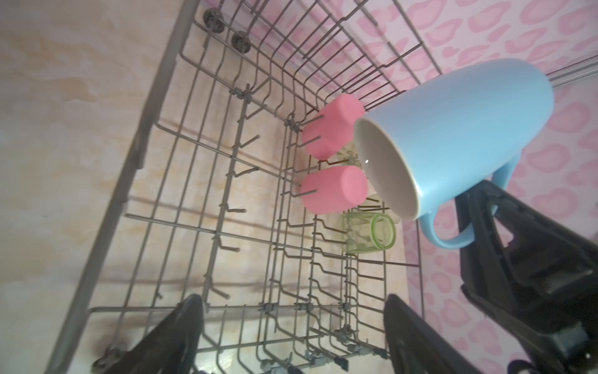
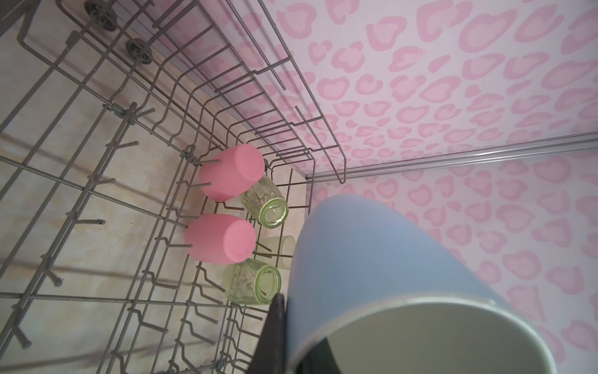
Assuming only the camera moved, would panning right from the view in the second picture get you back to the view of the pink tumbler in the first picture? no
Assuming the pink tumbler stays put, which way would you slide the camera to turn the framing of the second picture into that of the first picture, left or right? left
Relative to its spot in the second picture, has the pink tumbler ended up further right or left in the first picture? right
